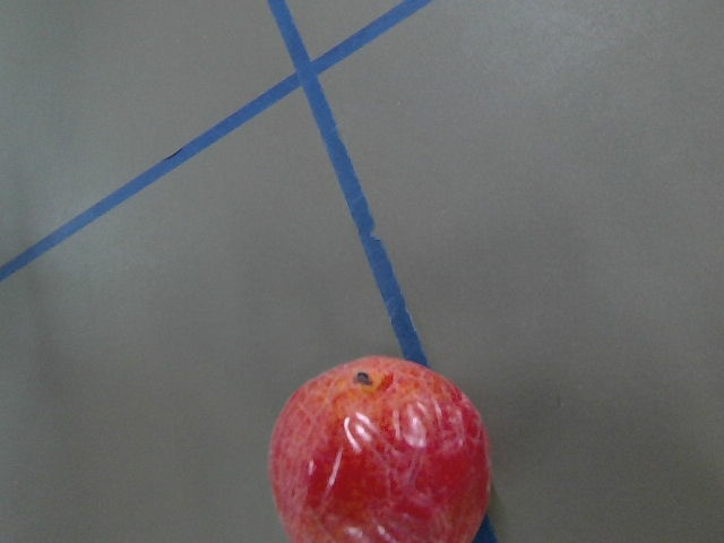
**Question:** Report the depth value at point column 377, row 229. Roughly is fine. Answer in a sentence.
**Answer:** Point column 377, row 229 has a depth from the camera of 26 cm.

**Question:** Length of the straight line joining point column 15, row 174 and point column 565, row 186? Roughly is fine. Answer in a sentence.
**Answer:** Going straight from point column 15, row 174 to point column 565, row 186 covers 37 cm.

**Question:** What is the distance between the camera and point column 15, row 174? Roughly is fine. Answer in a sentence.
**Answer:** The camera is separated from point column 15, row 174 by 38 cm.

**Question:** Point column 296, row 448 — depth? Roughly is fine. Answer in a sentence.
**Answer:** From the viewpoint of this photo, point column 296, row 448 is 17 cm away.

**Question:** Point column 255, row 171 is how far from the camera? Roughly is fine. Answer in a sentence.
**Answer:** The camera sees point column 255, row 171 at a depth of 29 cm.

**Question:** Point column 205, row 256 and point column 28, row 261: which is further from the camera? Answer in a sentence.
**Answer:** Between point column 205, row 256 and point column 28, row 261, the greater distance from the camera belongs to point column 28, row 261.

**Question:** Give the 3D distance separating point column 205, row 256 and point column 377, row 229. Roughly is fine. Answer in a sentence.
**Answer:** The 3D distance between point column 205, row 256 and point column 377, row 229 comes to 10 cm.

